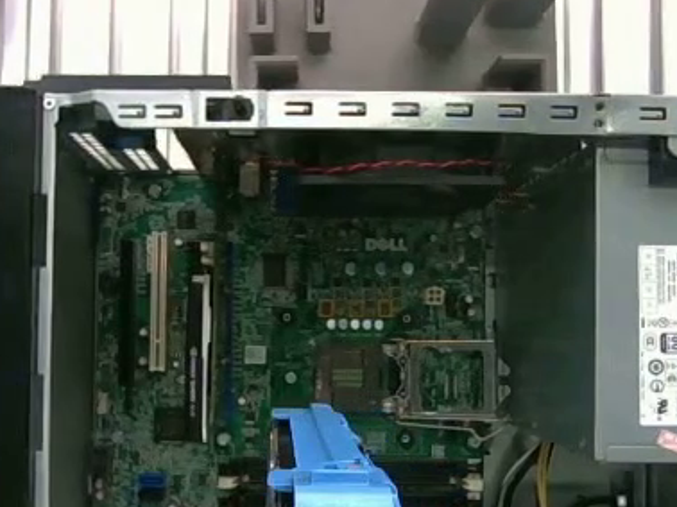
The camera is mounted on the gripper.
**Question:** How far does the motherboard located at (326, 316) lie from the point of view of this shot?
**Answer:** About 44.1 centimeters

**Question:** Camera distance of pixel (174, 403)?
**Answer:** About 43.1 centimeters

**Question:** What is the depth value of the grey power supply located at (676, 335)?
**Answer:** About 31.4 centimeters

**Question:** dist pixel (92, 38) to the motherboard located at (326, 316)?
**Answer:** About 24.2 centimeters

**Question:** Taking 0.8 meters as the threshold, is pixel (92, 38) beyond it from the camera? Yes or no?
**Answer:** No

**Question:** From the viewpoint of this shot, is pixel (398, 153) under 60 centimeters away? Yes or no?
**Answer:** Yes

